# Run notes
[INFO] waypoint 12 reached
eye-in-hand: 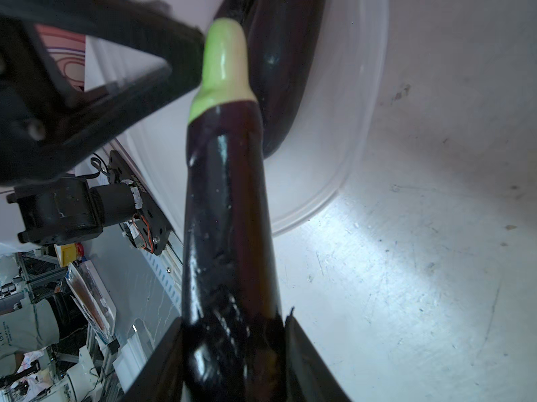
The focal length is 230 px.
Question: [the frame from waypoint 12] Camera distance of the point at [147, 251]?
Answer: about 36.3 cm

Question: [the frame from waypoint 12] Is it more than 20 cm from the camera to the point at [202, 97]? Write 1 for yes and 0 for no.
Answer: 0

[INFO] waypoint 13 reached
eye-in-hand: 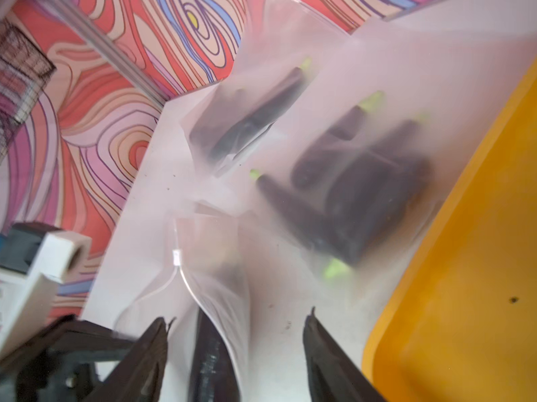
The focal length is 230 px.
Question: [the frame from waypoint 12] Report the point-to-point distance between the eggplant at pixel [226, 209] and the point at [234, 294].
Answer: about 2.8 cm

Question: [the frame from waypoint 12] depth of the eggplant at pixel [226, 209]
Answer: about 8.3 cm

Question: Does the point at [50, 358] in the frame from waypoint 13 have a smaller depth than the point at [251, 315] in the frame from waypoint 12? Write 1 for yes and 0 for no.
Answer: 0

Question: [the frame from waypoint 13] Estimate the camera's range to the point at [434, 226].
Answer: about 21.0 cm

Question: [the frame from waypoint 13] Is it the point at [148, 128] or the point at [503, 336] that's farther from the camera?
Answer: the point at [148, 128]

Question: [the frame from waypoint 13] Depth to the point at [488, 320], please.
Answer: about 22.1 cm

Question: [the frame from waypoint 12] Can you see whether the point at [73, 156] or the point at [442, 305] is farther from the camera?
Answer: the point at [442, 305]

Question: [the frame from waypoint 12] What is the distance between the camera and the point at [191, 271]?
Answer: about 8.1 cm

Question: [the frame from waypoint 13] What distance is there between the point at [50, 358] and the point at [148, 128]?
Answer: about 66.7 cm

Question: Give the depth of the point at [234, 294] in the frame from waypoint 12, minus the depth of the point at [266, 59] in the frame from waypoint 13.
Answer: -39.9 cm

